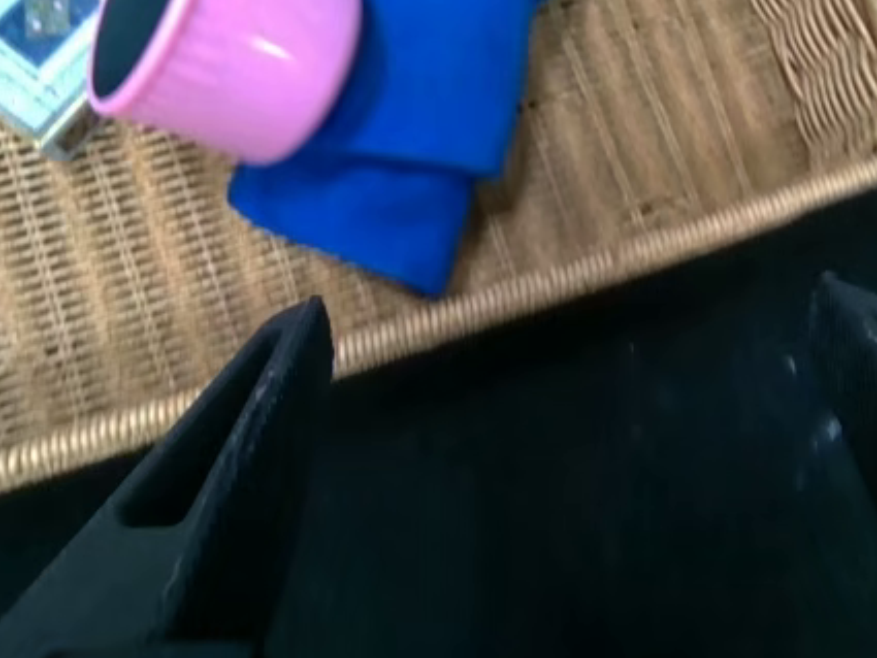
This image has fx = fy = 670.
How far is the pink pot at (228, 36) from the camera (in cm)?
20.1
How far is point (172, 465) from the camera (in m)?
0.084
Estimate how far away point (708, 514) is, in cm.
28.7
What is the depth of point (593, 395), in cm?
28.5
